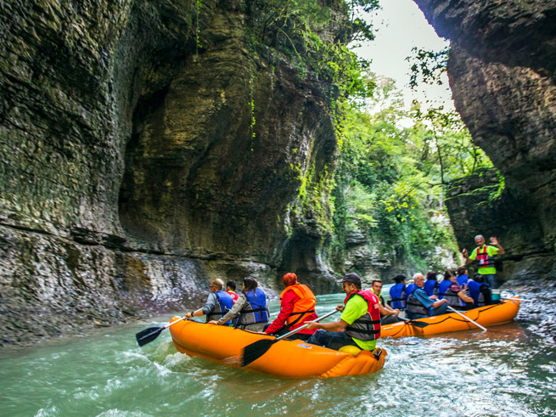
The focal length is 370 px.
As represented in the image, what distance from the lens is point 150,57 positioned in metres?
10.0

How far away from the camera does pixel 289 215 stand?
50.3 ft

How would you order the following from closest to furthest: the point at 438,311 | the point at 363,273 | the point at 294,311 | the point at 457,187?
the point at 294,311 → the point at 438,311 → the point at 457,187 → the point at 363,273

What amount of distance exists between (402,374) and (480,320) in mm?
3793

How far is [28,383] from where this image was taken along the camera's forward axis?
4001mm

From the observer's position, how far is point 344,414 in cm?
321

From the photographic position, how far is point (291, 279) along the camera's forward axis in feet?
17.7

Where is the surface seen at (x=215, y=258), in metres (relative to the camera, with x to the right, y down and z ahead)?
(-2.15, 1.69, 12.62)

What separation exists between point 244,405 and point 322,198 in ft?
48.5

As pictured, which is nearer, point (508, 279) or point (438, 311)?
point (438, 311)

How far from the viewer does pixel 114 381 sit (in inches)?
164

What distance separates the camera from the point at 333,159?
1790cm

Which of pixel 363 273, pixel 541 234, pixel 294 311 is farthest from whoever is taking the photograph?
pixel 363 273

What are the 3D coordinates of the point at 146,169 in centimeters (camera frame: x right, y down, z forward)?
(-386, -115, 1068)

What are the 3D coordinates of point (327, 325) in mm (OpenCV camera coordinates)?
(610, 1456, 4722)

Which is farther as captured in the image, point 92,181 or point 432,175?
point 432,175

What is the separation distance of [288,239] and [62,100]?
408 inches

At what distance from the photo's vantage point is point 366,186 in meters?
26.6

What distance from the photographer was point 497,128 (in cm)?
1049

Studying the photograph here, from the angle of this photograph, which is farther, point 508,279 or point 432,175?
point 432,175

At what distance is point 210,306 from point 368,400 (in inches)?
124

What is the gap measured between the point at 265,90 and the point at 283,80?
0.99m

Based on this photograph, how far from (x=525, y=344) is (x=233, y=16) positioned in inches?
430
